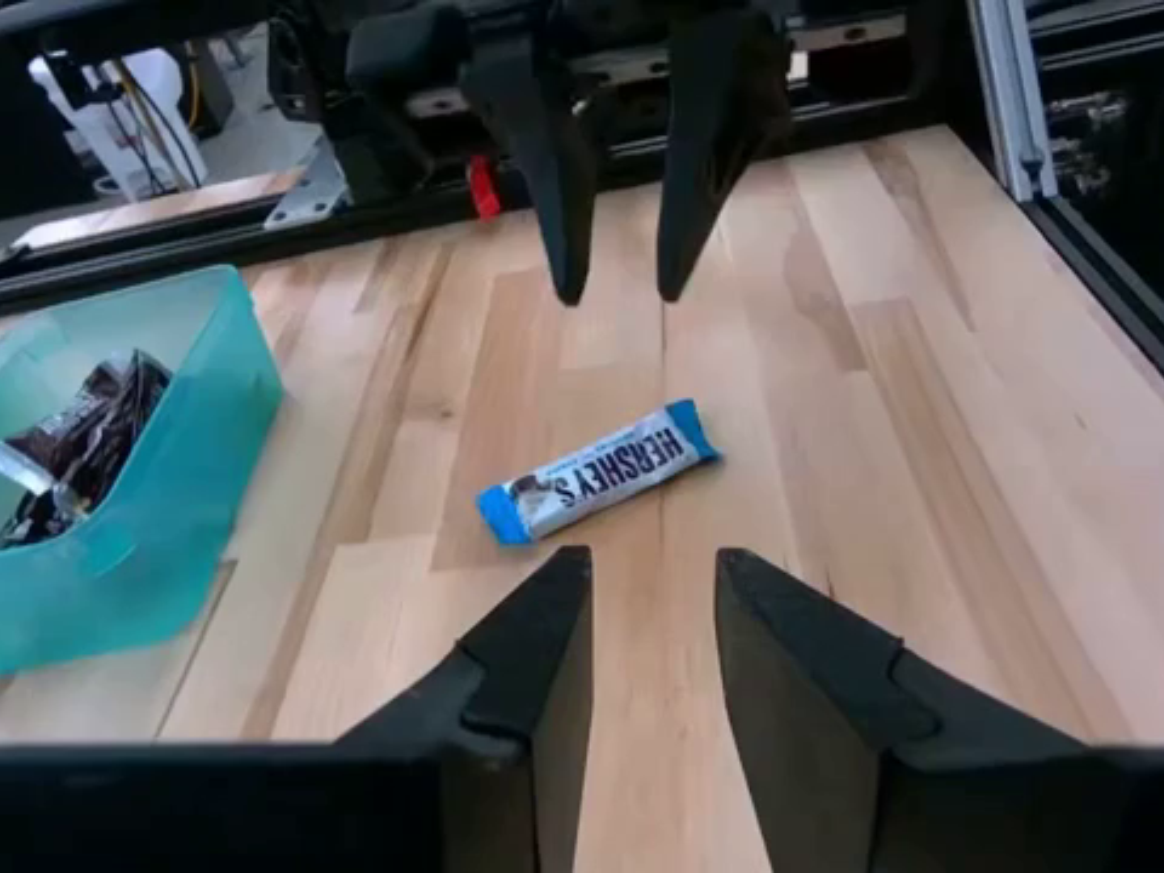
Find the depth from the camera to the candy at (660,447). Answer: The distance from the camera to the candy at (660,447) is 11.7 inches.
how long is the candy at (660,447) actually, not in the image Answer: Judging from the image, the candy at (660,447) is about 3.4 inches long.
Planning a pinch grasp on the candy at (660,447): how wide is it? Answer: The width across the candy at (660,447) works out to 0.9 inches.
